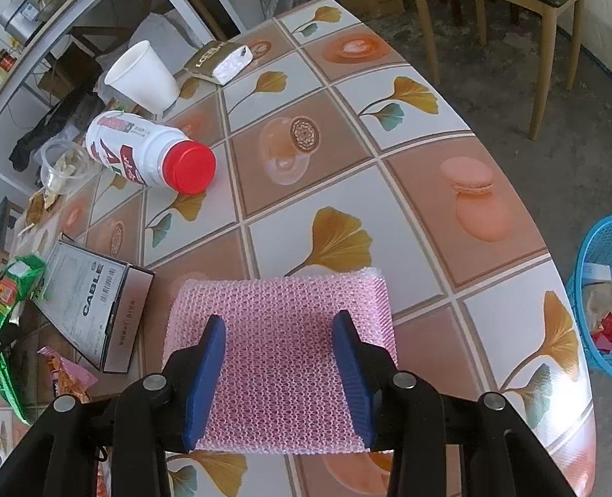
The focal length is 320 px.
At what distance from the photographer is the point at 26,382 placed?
0.239 metres

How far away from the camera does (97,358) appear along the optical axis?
0.564 feet

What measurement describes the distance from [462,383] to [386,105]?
18.9cm

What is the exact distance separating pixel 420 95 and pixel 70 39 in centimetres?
219.9

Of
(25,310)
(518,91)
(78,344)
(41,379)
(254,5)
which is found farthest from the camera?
(254,5)

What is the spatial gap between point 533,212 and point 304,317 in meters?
0.692

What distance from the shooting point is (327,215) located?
0.187m

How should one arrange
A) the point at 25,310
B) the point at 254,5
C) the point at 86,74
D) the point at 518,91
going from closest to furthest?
the point at 25,310 → the point at 518,91 → the point at 254,5 → the point at 86,74

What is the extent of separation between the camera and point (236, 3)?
109.4 cm

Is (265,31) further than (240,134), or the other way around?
(265,31)

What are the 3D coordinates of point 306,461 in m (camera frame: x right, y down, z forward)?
(0.003, 0.104, 0.129)

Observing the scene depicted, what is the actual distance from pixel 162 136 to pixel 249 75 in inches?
5.54

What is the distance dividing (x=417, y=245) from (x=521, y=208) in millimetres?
78

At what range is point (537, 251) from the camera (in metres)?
0.145

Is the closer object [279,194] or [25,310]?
[279,194]

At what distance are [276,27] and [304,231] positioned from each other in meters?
0.309

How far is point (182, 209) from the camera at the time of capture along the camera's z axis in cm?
24.1

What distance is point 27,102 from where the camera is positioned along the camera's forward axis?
1.049m

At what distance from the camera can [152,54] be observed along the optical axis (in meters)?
0.285

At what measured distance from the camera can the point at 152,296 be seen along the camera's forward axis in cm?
21.2

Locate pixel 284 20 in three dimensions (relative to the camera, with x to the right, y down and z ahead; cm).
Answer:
(-2.1, -29.8, 33.3)

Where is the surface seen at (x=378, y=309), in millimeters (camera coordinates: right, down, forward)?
(32, 27, 135)

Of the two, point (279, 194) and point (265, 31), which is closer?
point (279, 194)
